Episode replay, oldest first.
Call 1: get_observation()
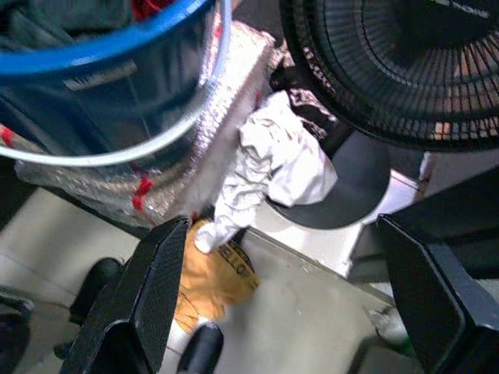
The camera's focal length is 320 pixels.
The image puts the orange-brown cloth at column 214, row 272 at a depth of twenty-four inches.
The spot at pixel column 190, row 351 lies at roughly twenty-four inches from the camera.
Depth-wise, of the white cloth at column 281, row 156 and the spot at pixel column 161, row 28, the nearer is the spot at pixel column 161, row 28.
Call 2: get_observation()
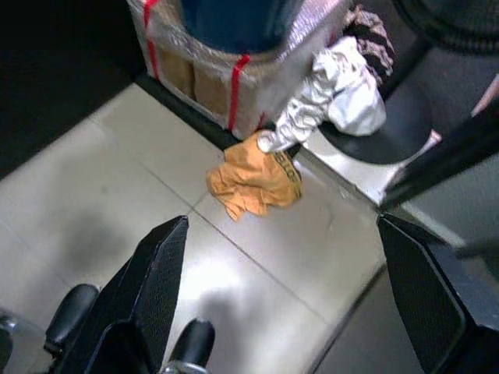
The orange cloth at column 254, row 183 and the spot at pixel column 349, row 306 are fourteen inches apart.
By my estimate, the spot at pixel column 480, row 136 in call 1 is fourteen inches from the camera.
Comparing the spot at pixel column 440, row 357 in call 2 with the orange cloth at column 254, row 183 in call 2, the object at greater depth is the orange cloth at column 254, row 183 in call 2.
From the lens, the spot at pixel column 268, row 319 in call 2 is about twenty-seven inches away.
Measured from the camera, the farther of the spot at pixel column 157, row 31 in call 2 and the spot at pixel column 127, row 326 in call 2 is the spot at pixel column 157, row 31 in call 2.
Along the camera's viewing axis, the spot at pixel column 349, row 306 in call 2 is twenty-eight inches out.
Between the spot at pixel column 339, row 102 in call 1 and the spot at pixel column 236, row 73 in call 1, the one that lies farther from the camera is the spot at pixel column 236, row 73 in call 1.
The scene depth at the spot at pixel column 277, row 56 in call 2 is twenty-three inches.
